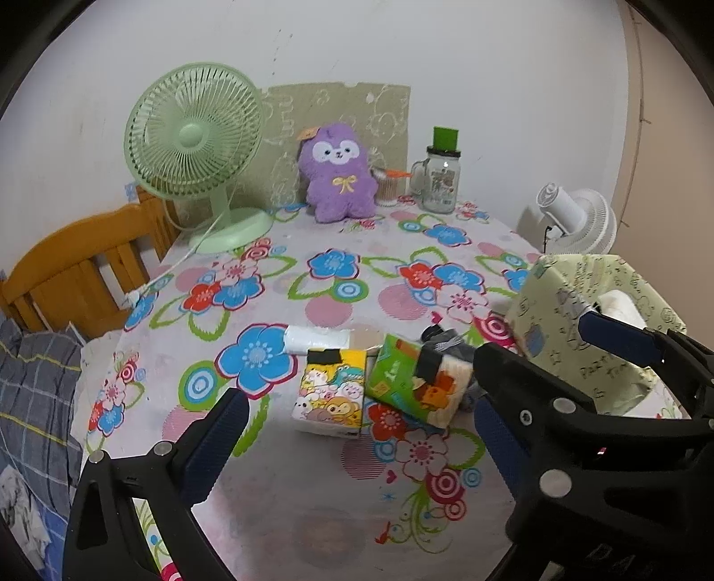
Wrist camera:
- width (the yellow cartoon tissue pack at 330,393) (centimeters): 4.9
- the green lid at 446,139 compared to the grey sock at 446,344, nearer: grey sock
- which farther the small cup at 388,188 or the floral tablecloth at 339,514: small cup
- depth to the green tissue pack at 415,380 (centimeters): 19.5
